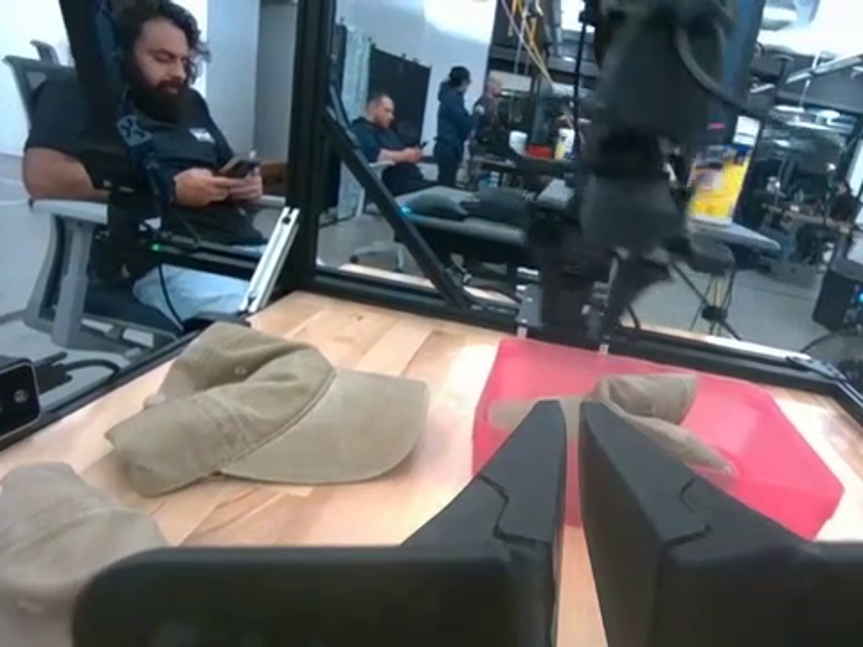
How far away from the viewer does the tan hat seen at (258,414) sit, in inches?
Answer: I'd say 15.2 in.
